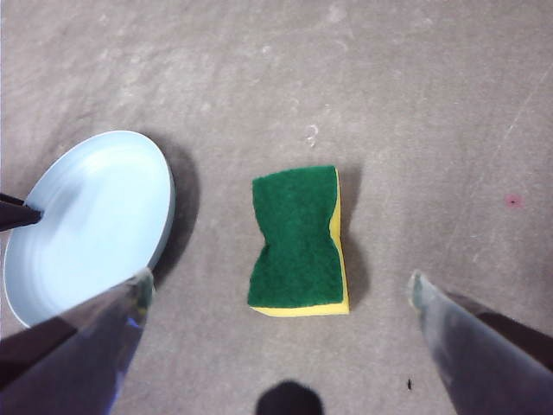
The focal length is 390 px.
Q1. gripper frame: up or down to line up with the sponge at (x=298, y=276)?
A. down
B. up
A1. A

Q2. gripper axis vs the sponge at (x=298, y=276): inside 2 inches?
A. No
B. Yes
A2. A

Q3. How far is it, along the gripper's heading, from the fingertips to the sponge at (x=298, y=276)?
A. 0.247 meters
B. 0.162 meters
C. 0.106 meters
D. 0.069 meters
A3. C

